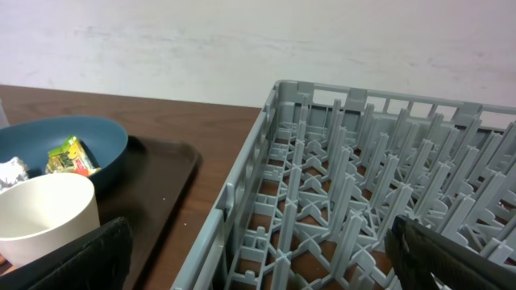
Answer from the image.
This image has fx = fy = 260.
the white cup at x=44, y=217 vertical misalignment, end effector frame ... 0.09 m down.
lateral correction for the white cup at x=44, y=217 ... 0.19 m to the left.
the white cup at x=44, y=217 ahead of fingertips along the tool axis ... 0.11 m.
